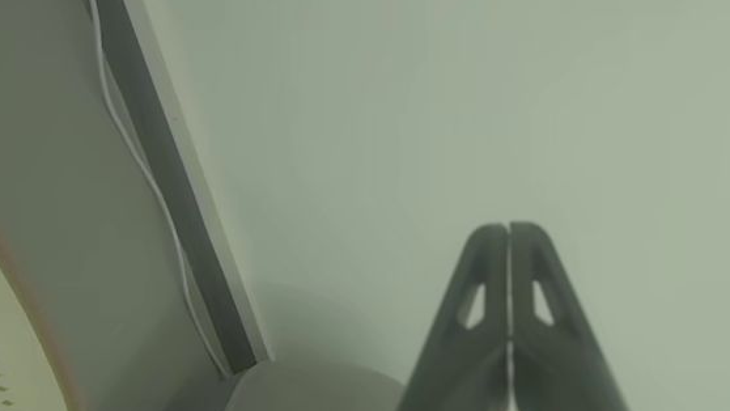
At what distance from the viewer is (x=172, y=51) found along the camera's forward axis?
2.648ft

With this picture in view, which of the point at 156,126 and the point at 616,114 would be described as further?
the point at 156,126

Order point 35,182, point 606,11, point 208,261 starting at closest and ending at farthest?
point 606,11 → point 35,182 → point 208,261

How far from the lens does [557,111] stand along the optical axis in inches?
27.91

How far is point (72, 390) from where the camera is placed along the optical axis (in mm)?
522

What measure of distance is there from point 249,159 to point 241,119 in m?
0.054

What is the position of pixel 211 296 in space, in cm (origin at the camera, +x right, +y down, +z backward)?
(-20.9, 12.9, -98.8)

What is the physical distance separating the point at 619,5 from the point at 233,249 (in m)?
0.605

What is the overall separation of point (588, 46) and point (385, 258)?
1.300 ft

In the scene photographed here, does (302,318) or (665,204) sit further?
(302,318)

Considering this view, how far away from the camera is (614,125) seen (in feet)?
2.282

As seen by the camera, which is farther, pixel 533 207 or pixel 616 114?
pixel 533 207

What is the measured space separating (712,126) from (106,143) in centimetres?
70.1

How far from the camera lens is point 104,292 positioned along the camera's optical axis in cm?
79.9

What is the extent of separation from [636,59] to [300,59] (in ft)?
1.251

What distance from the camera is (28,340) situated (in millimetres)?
506

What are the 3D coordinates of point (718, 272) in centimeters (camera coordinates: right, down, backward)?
(45.9, 9.0, -75.6)

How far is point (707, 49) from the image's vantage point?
62.1cm

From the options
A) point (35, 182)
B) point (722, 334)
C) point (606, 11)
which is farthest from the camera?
point (722, 334)

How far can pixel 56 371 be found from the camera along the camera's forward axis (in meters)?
0.517

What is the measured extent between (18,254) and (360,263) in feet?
1.265

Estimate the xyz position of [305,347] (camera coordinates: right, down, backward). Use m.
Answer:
(-0.082, 0.215, -1.020)

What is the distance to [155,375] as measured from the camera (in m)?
0.880
